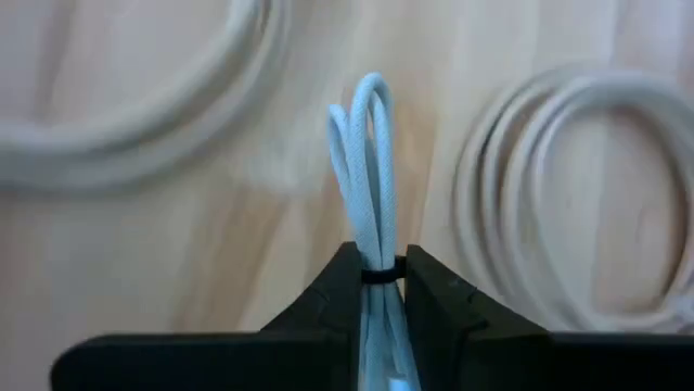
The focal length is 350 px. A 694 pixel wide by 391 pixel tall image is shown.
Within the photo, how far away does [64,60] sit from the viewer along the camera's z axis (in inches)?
5.07

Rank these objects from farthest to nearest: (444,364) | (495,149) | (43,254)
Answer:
(495,149), (43,254), (444,364)

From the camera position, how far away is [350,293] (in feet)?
0.240

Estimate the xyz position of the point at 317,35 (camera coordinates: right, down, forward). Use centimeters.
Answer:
(-1.5, -7.5, 16.0)

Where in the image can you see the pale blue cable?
[369, 163]

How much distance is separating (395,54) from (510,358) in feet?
0.509

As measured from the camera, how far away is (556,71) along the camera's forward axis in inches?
7.83

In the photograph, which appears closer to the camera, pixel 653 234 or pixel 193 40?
pixel 193 40

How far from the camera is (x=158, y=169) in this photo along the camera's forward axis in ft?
0.437

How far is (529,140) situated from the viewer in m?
0.180

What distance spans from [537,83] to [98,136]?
21.1 cm

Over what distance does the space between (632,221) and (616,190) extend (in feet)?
0.065

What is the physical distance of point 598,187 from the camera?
0.194 m

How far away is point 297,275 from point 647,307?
194 millimetres

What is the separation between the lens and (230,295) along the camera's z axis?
135 mm

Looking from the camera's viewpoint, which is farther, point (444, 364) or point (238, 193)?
point (238, 193)

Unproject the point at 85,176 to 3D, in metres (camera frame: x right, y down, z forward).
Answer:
(-0.096, -0.009, 0.126)

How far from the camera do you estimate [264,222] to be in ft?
0.466
